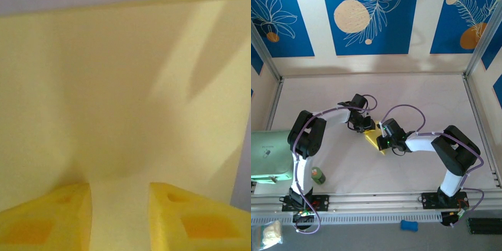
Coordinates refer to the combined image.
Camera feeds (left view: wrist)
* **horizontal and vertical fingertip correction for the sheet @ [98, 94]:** left by 1 centimetre, up by 3 centimetres
